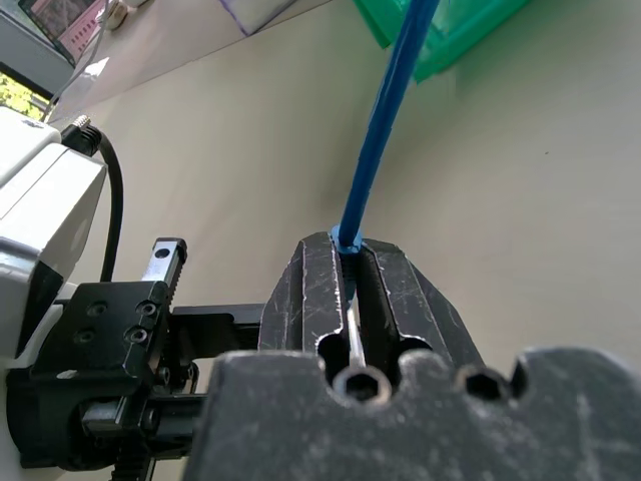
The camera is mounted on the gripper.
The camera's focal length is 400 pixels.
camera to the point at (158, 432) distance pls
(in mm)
109 mm

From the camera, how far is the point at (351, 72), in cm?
22.7 cm

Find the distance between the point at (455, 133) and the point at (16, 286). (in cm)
16.0 cm

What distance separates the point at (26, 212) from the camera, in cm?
8.5 cm

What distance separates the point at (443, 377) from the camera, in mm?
51 mm

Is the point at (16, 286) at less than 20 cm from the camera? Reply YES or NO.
YES

